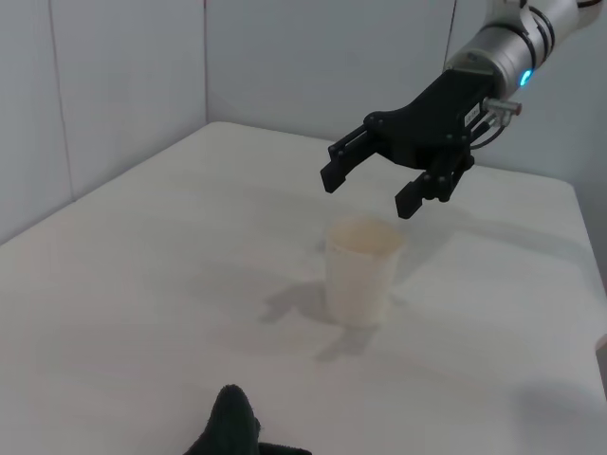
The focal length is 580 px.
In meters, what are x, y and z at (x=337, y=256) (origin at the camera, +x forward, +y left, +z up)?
(0.482, -0.033, -0.022)

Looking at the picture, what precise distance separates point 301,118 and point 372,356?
1.913 feet

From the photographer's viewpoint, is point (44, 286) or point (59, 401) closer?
point (59, 401)

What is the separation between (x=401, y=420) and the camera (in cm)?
41.9

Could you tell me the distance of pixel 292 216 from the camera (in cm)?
70.3

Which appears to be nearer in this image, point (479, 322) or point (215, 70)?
point (479, 322)

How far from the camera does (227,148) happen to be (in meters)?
0.895

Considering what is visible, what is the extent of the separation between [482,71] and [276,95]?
0.545 m

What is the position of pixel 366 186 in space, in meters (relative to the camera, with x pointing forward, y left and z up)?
(0.812, -0.098, 0.061)

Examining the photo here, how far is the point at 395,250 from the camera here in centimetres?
49.2

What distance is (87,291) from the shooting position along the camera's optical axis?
1.720 ft

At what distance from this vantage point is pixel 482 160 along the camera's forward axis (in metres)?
0.930

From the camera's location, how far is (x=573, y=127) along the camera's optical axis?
2.849ft

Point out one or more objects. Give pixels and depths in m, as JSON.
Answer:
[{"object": "cup", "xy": [362, 269], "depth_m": 0.478}]

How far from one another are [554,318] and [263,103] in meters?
0.604

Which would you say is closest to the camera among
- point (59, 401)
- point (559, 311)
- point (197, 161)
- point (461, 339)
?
point (59, 401)

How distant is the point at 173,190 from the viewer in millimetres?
738

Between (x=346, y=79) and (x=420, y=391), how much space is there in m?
0.605
